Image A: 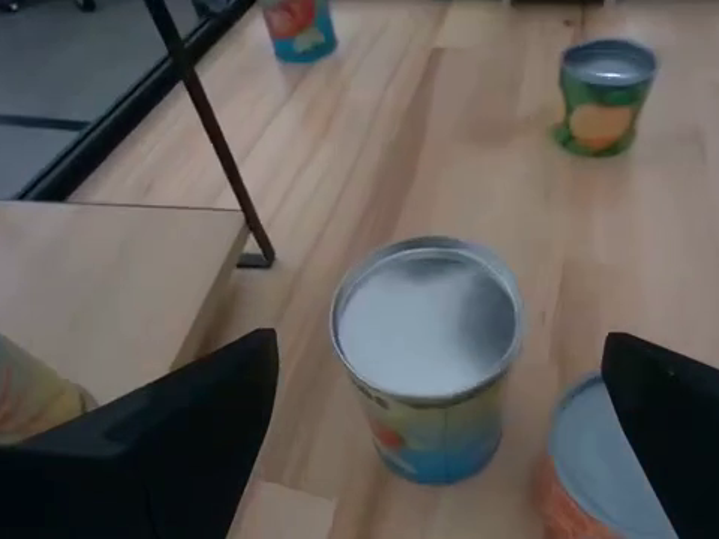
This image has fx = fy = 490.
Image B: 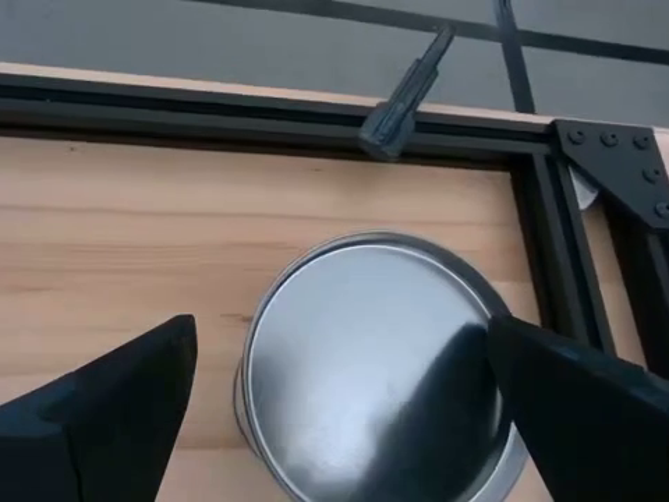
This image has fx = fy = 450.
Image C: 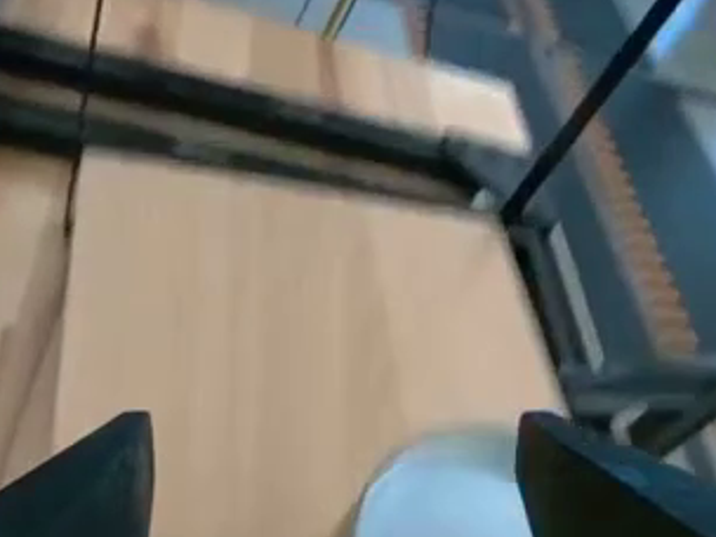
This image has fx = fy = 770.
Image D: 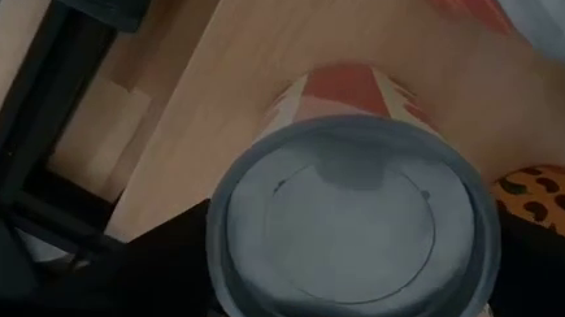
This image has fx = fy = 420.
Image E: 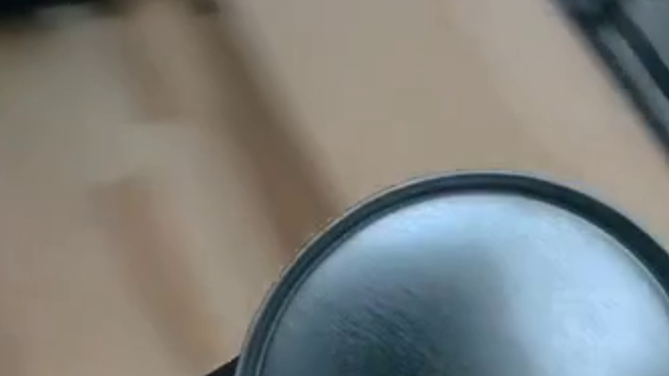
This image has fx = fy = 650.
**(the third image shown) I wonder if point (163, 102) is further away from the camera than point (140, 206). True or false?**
true

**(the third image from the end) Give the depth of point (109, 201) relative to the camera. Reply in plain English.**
Seen from the camera, point (109, 201) lies at a depth of 30.0 centimetres.

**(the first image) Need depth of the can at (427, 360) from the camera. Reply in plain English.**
The can at (427, 360) appears at a camera distance of 16.1 centimetres.

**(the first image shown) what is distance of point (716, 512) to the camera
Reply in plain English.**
Point (716, 512) appears at a camera distance of 6.9 centimetres.

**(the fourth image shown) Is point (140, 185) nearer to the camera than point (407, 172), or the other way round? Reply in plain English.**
Measured from the camera, the closer of point (407, 172) and point (140, 185) is point (407, 172).

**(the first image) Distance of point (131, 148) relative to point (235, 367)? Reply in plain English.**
The distance of point (235, 367) from point (131, 148) is about 42.4 centimetres.

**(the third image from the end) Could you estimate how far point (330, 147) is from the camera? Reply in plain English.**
From where the picture was taken, point (330, 147) is about 43.6 centimetres away.

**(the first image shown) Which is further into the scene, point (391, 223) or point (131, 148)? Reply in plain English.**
Comparing how far point (391, 223) and point (131, 148) are from the camera, the farther is point (131, 148).

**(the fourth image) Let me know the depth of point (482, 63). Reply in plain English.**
Seen from the camera, point (482, 63) lies at a depth of 13.1 centimetres.

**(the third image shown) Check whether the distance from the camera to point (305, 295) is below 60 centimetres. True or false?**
true

